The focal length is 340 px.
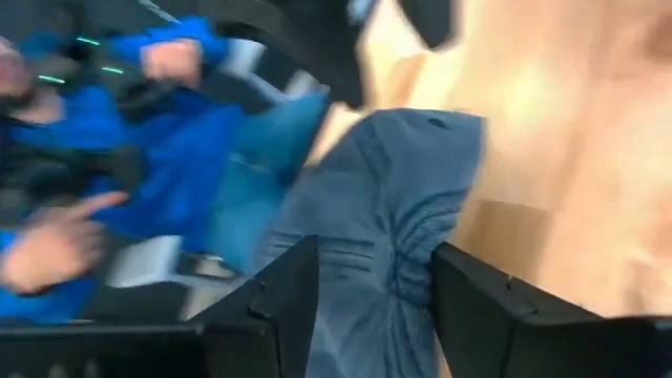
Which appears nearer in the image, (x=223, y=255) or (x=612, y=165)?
(x=612, y=165)

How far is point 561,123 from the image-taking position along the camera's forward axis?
0.191 meters

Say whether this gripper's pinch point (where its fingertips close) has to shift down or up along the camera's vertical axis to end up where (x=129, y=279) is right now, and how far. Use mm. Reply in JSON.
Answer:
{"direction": "down", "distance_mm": 190}

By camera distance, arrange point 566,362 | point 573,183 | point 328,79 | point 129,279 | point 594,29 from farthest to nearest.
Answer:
point 129,279, point 594,29, point 573,183, point 328,79, point 566,362

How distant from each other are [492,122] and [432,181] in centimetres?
13.4

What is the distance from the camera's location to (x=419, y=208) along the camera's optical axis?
0.112 meters

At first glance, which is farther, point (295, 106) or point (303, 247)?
point (295, 106)

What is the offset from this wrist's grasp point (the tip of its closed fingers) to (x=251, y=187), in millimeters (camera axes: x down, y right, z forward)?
(-26, -219, 688)

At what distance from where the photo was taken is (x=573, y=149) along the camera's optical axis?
0.595ft

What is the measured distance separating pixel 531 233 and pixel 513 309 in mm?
138

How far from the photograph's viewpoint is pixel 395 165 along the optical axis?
0.123m

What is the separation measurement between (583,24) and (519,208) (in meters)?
0.122

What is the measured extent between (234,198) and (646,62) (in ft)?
2.457

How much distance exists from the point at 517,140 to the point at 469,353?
0.168 meters

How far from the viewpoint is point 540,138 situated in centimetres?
19.6

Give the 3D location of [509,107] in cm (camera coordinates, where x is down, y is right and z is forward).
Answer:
(-5.3, 10.9, 21.8)

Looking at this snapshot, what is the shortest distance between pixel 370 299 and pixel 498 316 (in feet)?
0.183

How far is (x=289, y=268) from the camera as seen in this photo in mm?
79

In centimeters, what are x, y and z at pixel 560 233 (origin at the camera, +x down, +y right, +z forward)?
(2.2, 11.1, 17.1)

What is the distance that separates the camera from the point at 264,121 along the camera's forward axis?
86.0 centimetres

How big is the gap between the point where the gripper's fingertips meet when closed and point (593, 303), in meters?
0.115

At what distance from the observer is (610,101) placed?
0.584ft

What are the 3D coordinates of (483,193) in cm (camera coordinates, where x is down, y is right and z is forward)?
(0.2, 8.7, 20.8)

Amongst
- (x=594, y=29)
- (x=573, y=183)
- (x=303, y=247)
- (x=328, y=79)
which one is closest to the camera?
(x=303, y=247)

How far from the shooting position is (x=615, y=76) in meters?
0.181

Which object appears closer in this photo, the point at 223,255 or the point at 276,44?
the point at 276,44

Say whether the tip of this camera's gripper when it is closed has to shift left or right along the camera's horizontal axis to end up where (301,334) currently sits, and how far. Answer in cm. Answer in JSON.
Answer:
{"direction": "left", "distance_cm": 1.9}
